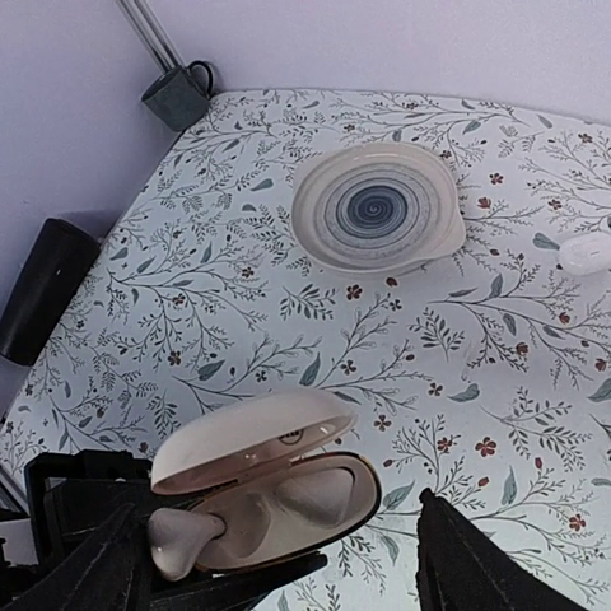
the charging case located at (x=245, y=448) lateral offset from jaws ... Left by 8 mm.
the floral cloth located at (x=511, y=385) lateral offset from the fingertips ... Right by 201 mm.
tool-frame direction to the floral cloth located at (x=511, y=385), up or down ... Down.
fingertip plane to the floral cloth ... 208 mm.
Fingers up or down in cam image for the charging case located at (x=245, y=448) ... Up.
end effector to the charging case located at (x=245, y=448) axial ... 9 mm.
